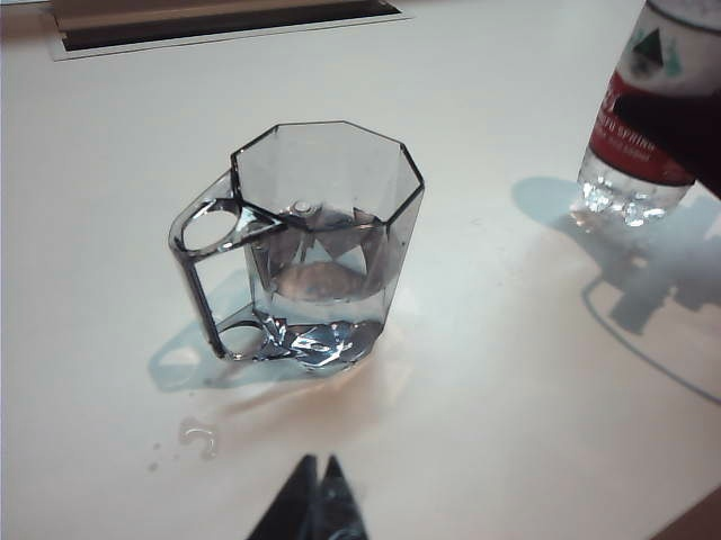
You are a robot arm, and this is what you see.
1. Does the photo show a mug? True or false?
True.
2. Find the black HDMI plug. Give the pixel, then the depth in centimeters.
There isn't a black HDMI plug in this view.
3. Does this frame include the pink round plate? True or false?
False.
